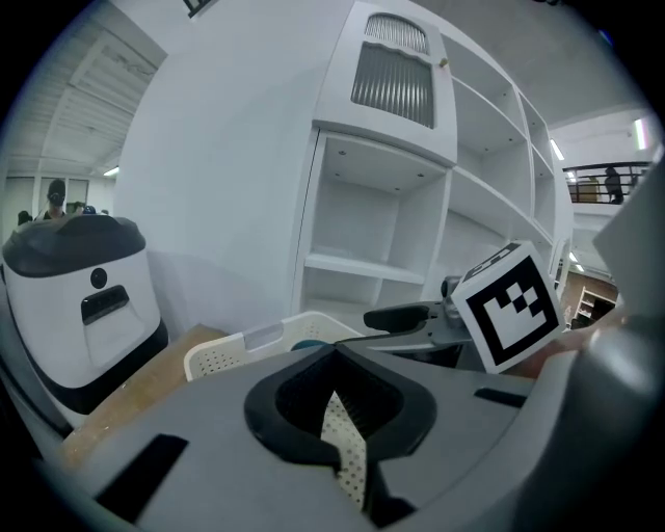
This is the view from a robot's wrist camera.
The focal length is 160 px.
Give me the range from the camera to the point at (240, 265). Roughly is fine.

~54 cm.

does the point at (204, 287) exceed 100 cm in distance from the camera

No.

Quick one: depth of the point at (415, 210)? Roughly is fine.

~38 cm.

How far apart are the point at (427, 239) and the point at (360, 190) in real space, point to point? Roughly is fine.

~27 cm.

